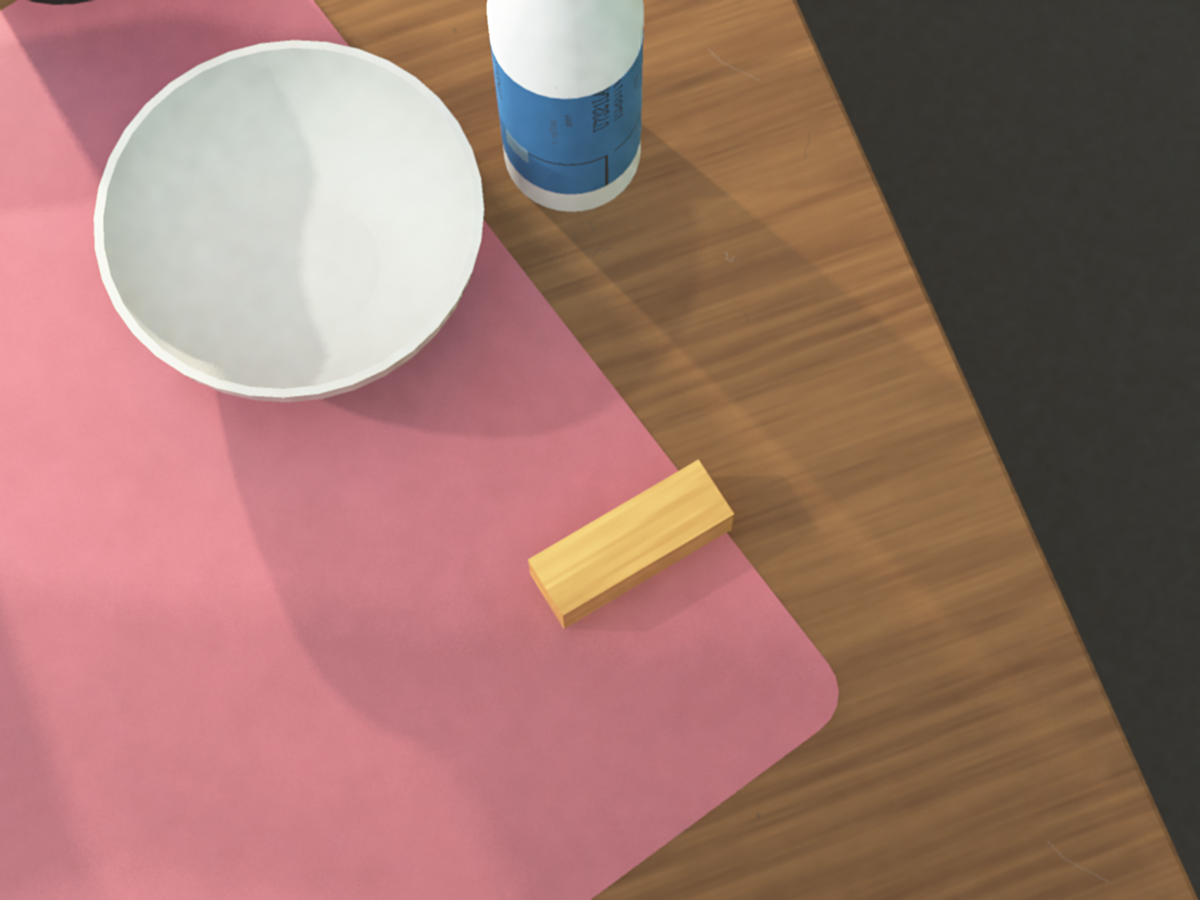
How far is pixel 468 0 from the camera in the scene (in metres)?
0.798

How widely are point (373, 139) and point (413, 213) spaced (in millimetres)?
31

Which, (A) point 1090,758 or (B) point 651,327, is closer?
(A) point 1090,758

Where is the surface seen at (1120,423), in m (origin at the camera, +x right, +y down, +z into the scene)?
(0.372, -0.019, 1.472)

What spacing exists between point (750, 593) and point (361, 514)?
141 mm

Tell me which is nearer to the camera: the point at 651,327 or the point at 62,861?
the point at 62,861

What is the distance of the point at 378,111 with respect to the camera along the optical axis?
75.1 centimetres

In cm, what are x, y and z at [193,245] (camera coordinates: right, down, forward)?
(-14.9, -7.5, 75.6)

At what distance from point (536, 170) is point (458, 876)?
251 mm

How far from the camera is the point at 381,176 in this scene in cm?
76.3

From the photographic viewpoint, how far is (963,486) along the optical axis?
736mm

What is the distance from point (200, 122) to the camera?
2.453 feet

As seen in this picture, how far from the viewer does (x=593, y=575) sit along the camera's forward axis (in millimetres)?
706

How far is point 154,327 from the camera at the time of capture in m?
0.721

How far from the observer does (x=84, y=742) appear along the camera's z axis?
709 millimetres

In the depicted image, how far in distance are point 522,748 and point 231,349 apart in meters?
0.178

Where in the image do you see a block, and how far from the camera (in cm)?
(631,543), 70.9 cm

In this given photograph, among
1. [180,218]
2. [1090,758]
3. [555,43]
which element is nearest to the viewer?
[555,43]
